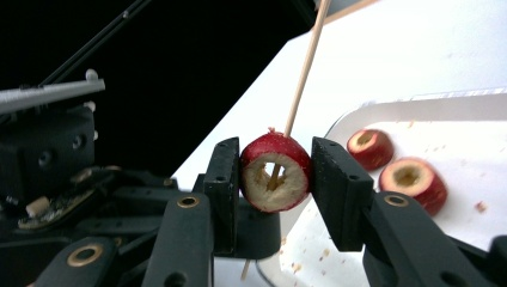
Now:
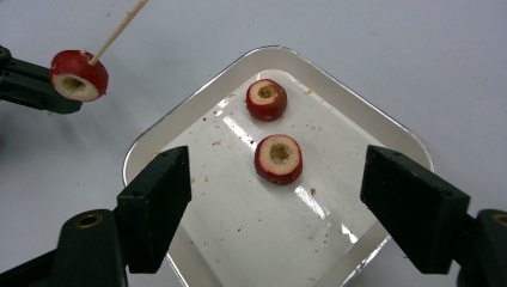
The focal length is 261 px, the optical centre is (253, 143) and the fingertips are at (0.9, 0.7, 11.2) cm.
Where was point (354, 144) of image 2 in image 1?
[501, 138]
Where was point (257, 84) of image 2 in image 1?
[353, 137]
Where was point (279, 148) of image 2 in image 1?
[404, 176]
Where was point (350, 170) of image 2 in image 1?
out of view
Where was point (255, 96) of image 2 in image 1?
[355, 147]
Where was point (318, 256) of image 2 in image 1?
out of view
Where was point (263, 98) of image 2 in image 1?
[364, 144]
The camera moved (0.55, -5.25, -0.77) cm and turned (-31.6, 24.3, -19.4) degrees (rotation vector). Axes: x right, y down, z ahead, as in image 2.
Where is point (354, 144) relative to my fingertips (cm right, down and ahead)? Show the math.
Match in image 1: (501, 138)
Lens distortion: small
With the camera's turn undone = (501, 138) rotated by (31.6, -24.3, 19.4) degrees = (368, 57)
Parallax in y = 57 - 144 = -87 px
Pixels from centre = 57 - 143 = -86 px
Depth = (focal length * move down - pixels from centre * move ahead) / parallax = (261 * (-5.25) - (-86) * (-0.77)) / (-87) = (-1370.25 - 66.22) / (-87) = -1436.47 / (-87) = 16.5 cm
Right of the camera = (x - centre x) * depth / focal length = (354 - 253) * 16.5 / 261 = 6.4 cm
Down from the camera = (y - centre y) * depth / focal length = (144 - 143) * 16.5 / 261 = 0.1 cm
Offset = (right, down, depth) - fingertips = (6.4, 0.1, 16.5) - (0.9, 0.7, 11.2) = (5.5, -0.6, 5.3) cm
Between the fingers? no
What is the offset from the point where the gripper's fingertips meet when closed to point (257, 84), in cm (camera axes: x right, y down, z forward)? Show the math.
Match in image 1: (353, 137)
Lens distortion: small
With the camera's turn undone = (353, 137) rotated by (31.6, -24.3, 19.4) degrees = (265, 1)
Parallax in y = 1 - 84 = -83 px
Pixels from centre = 1 - 143 = -142 px
Depth = (focal length * move down - pixels from centre * move ahead) / parallax = (261 * (-5.25) - (-142) * (-0.77)) / (-83) = (-1370.25 - 109.34) / (-83) = -1479.59 / (-83) = 17.8 cm
Right of the camera = (x - centre x) * depth / focal length = (257 - 253) * 17.8 / 261 = 0.3 cm
Down from the camera = (y - centre y) * depth / focal length = (84 - 143) * 17.8 / 261 = -4.0 cm
Offset = (right, down, depth) - fingertips = (0.3, -4.0, 17.8) - (0.9, 0.7, 11.2) = (-0.6, -4.7, 6.6) cm
Between the fingers? no
